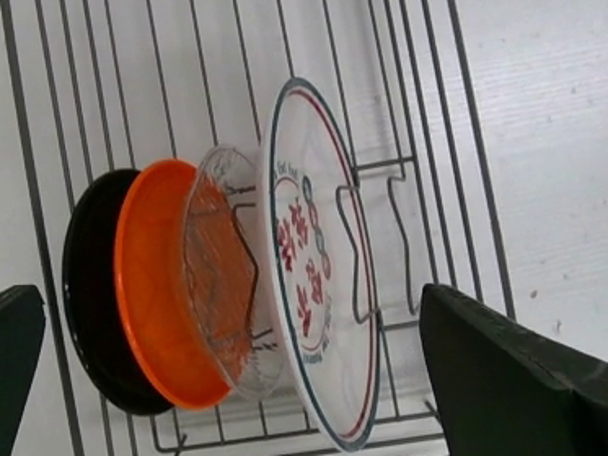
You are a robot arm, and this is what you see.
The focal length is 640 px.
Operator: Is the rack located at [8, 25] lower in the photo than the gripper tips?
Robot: no
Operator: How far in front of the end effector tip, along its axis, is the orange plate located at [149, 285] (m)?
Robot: about 0.116 m
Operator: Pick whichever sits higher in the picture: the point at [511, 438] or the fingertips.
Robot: the fingertips
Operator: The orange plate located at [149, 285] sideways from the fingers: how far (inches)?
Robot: 2.0 in to the left
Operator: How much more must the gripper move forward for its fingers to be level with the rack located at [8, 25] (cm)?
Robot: about 25.3 cm
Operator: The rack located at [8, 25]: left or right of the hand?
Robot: left
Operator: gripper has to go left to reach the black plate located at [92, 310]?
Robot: yes
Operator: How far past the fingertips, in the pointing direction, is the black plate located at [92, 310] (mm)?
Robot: about 96 mm
